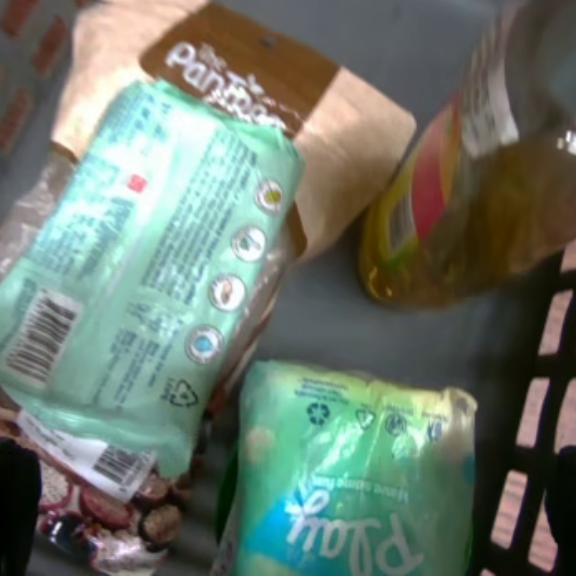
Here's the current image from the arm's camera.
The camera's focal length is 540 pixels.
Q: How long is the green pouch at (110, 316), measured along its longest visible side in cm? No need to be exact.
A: 12 cm
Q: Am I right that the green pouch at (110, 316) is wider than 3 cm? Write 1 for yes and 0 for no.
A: 1
